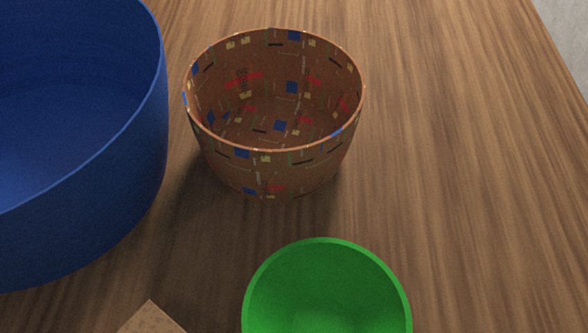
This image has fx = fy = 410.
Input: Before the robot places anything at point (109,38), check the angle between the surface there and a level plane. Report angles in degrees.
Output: About 78°.
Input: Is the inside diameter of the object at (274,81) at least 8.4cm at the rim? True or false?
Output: True.
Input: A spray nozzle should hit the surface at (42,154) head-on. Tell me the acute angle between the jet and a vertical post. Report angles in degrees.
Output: About 0°.
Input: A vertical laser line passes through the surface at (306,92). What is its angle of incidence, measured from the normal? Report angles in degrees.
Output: About 78°.
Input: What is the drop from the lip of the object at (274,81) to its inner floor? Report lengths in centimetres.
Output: About 6.5cm.
